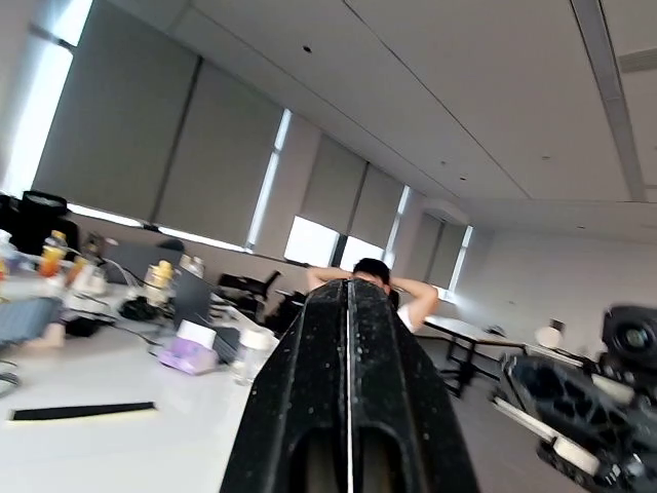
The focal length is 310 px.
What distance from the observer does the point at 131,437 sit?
54.6cm

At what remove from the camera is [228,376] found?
2.854 ft

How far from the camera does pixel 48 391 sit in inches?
23.47

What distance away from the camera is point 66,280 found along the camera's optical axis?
47.84 inches

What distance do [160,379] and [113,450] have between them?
0.268 m

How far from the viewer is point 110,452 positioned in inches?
19.66

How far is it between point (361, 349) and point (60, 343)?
39.62 inches

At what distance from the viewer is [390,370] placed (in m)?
0.059

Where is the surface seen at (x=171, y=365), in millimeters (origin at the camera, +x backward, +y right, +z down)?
(-820, -439, 258)

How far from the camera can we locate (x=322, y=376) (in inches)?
2.29

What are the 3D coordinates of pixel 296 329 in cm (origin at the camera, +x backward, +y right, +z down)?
(-6.9, -1.0, 1.4)

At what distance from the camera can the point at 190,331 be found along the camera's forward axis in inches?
34.16

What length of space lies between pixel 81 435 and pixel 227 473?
2.188ft

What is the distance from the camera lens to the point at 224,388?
0.800 metres

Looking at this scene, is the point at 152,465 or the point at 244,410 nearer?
the point at 244,410

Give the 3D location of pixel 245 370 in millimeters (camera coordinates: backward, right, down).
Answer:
(-837, -251, 278)

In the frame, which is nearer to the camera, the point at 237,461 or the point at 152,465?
the point at 237,461

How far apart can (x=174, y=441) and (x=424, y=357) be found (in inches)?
26.16

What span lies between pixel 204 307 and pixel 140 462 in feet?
1.493

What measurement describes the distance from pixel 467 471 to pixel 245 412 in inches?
1.50
